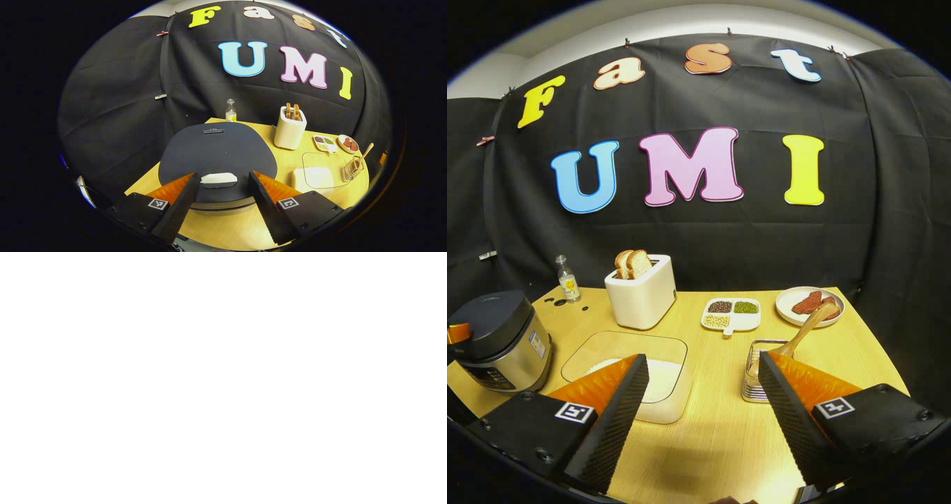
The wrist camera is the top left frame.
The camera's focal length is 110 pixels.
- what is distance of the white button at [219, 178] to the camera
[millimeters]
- About 144 mm from the camera.
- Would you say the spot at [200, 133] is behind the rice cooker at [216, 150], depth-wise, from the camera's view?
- yep
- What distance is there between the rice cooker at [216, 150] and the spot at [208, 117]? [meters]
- I'd say 0.660 m.
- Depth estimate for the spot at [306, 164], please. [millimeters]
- Its depth is about 338 mm.
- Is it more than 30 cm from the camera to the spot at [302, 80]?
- yep
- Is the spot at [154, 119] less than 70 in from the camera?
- yep
